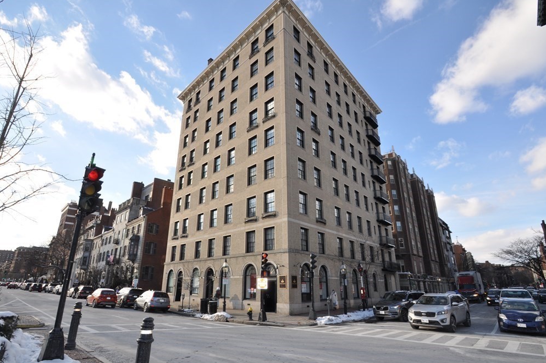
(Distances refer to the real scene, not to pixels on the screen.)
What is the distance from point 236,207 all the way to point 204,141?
1267cm

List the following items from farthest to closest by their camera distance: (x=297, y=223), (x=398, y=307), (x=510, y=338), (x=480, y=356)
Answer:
(x=297, y=223)
(x=398, y=307)
(x=510, y=338)
(x=480, y=356)

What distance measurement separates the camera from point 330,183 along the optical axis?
1175 inches

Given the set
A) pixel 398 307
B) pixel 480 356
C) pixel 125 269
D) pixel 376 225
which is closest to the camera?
pixel 480 356

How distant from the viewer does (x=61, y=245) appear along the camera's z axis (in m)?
56.2

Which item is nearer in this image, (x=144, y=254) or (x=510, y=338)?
(x=510, y=338)

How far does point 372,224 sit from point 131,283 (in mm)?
35859

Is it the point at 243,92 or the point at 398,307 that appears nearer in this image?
the point at 398,307

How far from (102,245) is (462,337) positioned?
2583 inches

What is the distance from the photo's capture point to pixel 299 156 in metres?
25.9

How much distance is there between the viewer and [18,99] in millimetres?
6799

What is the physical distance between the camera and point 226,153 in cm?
3162

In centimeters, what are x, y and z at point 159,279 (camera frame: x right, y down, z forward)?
(-1792, 1551, 4499)

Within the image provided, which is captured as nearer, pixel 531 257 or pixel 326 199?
pixel 326 199

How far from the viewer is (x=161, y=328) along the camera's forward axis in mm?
13290

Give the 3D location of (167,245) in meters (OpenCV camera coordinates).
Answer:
(-13.51, 8.16, 36.61)

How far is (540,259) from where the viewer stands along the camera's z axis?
4990 centimetres

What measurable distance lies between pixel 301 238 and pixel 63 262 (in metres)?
53.8

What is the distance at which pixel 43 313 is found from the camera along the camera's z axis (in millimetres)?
18307

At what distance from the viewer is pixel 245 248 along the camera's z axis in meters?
25.6

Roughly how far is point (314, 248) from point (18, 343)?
20070 mm

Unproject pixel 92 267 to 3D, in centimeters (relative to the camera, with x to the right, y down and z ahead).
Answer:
(-3854, 1825, 6072)

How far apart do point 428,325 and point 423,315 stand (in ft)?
1.53
